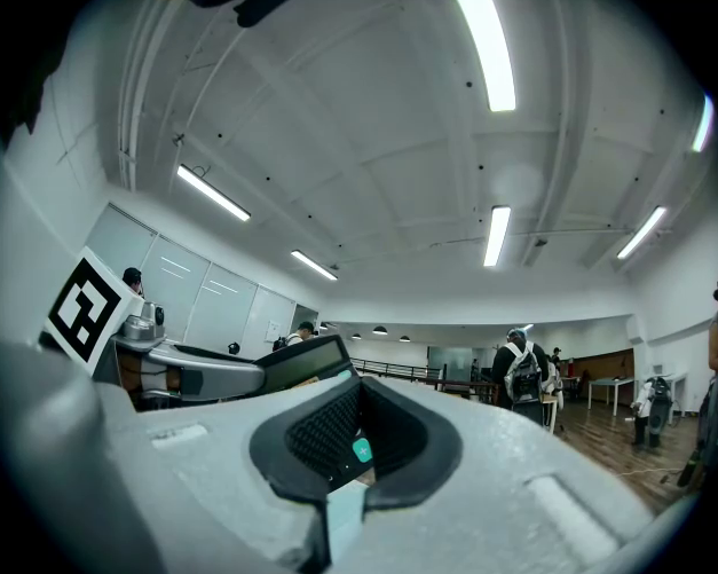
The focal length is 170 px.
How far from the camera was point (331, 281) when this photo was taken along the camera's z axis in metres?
5.373

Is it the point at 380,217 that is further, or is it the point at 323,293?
the point at 323,293

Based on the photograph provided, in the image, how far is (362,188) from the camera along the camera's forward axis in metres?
2.491

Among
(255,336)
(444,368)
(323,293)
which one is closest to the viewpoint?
(255,336)

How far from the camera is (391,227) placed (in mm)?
3167

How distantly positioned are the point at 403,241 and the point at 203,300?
158.44 inches

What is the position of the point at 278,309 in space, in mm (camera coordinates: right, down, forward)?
(-1909, 541, 3885)

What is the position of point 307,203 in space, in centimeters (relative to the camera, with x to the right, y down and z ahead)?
(-94.6, -153.5, 293.4)

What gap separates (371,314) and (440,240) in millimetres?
2356

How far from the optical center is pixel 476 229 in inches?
104.57

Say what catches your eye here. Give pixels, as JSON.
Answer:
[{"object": "green key", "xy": [362, 449]}]

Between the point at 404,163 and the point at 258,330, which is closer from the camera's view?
the point at 404,163

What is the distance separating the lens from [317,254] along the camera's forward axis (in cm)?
434.0

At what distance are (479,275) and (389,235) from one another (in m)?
2.148

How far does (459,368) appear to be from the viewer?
7188mm

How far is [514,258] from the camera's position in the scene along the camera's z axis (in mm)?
2883

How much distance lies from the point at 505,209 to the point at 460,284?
2406 mm

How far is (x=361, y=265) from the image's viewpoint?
4.671 m
